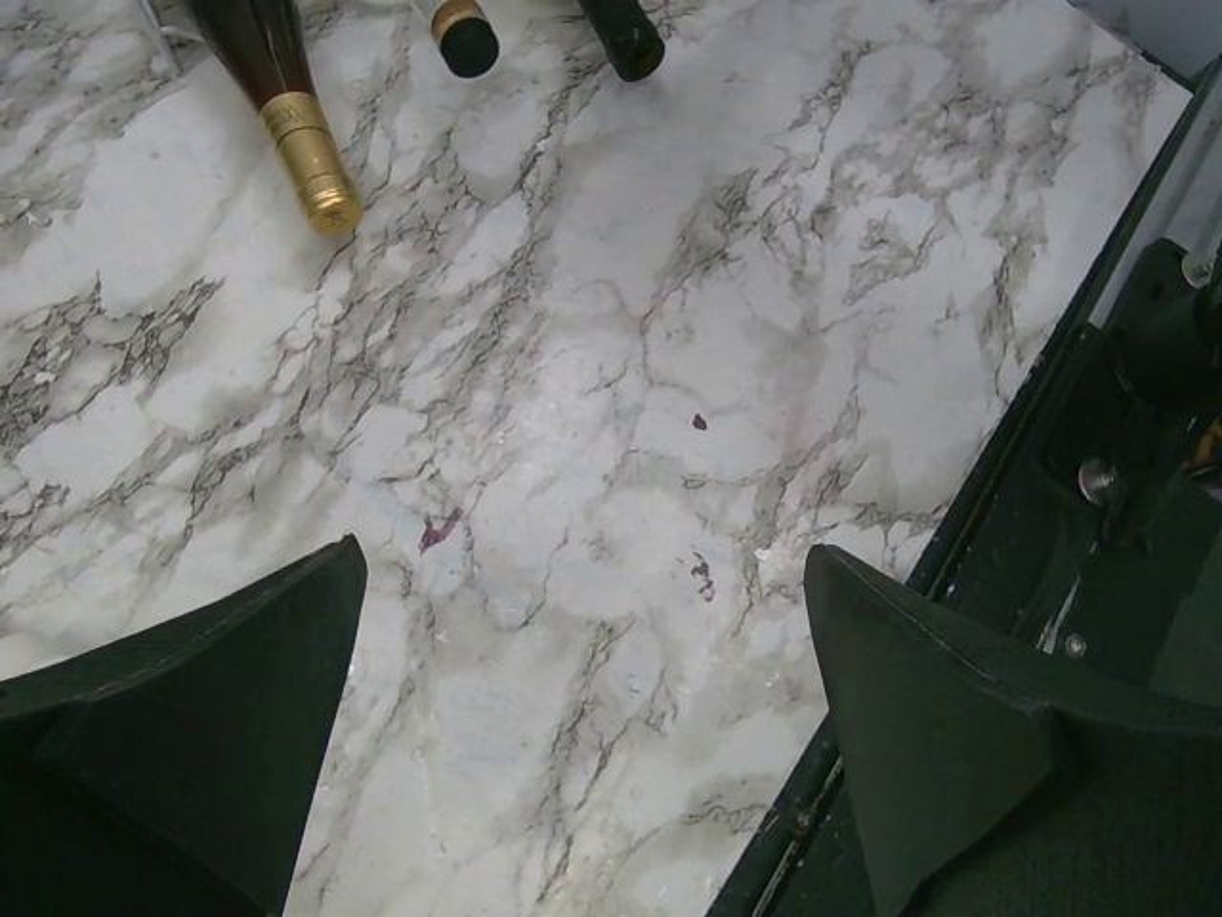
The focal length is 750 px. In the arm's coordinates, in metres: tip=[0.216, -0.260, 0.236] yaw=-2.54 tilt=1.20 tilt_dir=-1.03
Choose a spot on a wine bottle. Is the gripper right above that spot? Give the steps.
Wine bottle: pixel (631, 37)
Where the gripper would land: (526, 651)
Offset right in the image ≈ 0.039 m
Offset up in the image ≈ 0.312 m
Image right, in the arm's axes = (cos(yaw), sin(yaw)) = (cos(-2.54), sin(-2.54)) = (-0.824, -0.566)
Image up, in the arm's axes = (-sin(yaw), cos(yaw)) = (0.566, -0.824)
Move = offset right × image right + offset up × image up = 0.039 × (-0.824, -0.566) + 0.312 × (0.566, -0.824) = (0.144, -0.279) m
Target = tip + move = (0.216, -0.260) + (0.144, -0.279) = (0.360, -0.539) m
Length of the move = √(0.144² + (-0.279)²) = 0.314 m
Lined up (within 0.02 m)? 0.314 ≥ 0.02, so no
